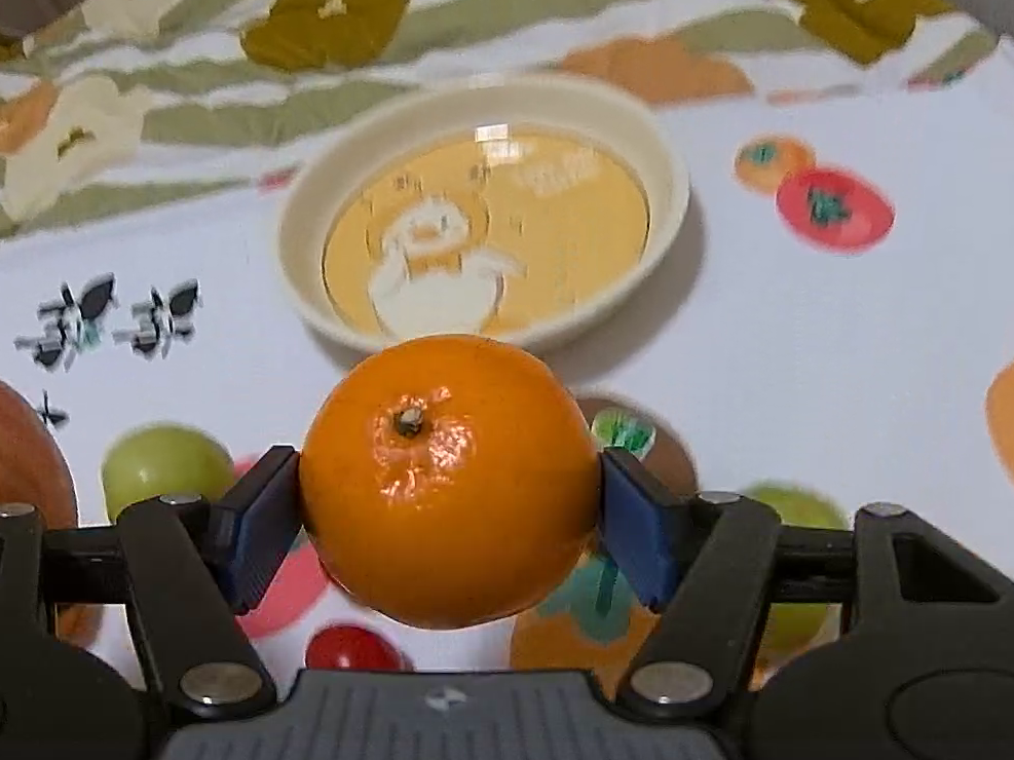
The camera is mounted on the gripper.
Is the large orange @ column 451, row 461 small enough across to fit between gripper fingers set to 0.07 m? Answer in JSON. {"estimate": true}
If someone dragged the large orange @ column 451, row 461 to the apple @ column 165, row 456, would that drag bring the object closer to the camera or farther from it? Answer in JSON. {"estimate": "farther"}
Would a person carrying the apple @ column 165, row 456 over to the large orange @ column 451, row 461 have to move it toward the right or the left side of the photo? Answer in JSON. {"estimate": "right"}
